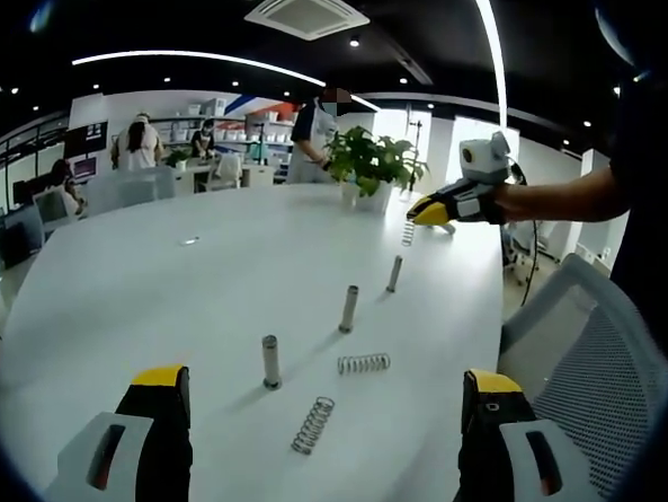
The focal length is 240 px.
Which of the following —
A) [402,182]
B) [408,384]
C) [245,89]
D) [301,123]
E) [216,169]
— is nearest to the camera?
[408,384]

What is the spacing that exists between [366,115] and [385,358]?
6288 mm

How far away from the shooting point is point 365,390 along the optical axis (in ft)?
0.632

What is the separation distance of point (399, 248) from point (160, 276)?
0.510 metres

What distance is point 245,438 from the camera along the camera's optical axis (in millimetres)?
131

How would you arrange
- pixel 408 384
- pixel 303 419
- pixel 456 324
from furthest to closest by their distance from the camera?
1. pixel 456 324
2. pixel 408 384
3. pixel 303 419

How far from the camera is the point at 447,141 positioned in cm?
438.2

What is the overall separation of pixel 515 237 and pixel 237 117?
5270 millimetres

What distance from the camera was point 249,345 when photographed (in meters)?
0.228

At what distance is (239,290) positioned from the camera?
32.0cm

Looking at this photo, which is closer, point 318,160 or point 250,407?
point 250,407

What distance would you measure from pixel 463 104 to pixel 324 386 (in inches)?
220.47

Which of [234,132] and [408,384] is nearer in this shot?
[408,384]

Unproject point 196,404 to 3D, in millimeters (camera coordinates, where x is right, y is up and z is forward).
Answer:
(-118, -130, 147)

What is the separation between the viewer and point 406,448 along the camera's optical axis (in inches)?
5.30

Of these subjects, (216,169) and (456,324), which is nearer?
(456,324)

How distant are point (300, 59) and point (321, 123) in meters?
3.624

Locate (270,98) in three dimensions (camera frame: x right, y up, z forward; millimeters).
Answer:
(-1420, 3467, 4488)

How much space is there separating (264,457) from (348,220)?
684mm

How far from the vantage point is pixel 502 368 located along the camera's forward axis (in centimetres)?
25.5

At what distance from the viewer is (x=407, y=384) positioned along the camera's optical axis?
20.1 cm

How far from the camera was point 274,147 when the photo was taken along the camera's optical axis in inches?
172.96

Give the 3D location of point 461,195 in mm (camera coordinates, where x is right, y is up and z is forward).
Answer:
(176, 78, 291)
